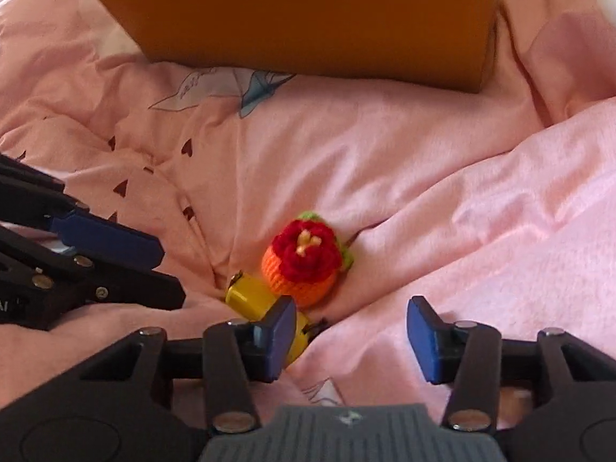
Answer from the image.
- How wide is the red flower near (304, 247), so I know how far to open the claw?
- 3.0 centimetres
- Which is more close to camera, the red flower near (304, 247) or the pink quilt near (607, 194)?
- The pink quilt
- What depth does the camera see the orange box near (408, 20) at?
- 21.7 centimetres
